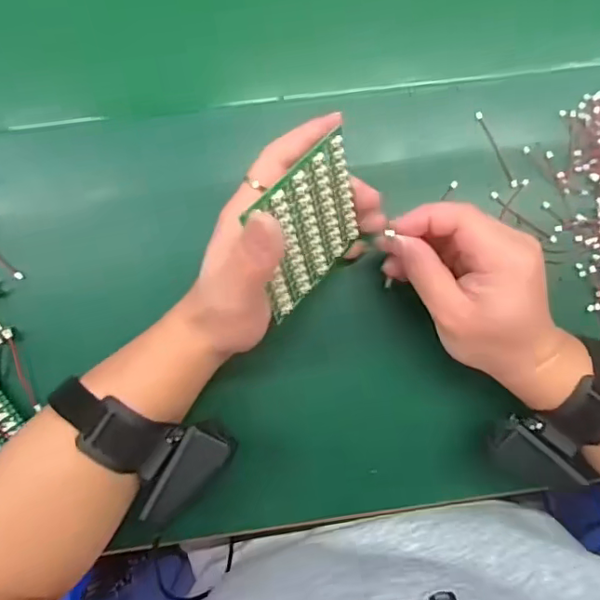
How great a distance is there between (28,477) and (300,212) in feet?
0.75

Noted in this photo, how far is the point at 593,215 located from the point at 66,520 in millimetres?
415

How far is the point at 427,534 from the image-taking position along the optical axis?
0.37 m

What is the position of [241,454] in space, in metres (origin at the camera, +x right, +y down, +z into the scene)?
(-0.040, 0.106, 0.375)

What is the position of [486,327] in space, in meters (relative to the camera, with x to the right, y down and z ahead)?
(0.111, 0.017, 0.321)

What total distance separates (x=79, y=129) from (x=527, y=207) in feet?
1.16

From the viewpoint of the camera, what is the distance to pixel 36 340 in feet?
1.35

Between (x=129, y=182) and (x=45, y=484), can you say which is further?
(x=129, y=182)

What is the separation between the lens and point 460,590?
30.0 cm

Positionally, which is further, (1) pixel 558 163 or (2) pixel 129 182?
(2) pixel 129 182

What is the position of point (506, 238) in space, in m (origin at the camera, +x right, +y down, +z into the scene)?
(0.118, -0.035, 0.311)

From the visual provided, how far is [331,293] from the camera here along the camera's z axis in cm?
39.3

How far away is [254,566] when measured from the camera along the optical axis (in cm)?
38.0

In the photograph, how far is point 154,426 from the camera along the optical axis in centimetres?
33.6

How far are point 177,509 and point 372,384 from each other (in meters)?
0.15

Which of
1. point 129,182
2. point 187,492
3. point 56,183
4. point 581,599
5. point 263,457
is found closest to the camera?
point 581,599

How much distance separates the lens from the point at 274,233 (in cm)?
26.5

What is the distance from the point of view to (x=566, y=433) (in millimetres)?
343

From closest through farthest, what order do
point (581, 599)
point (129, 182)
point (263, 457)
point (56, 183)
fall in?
point (581, 599)
point (263, 457)
point (56, 183)
point (129, 182)

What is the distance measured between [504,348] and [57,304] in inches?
12.97

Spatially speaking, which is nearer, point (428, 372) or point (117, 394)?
point (117, 394)

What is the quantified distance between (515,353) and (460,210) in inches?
3.68

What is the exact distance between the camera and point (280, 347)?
0.39 metres
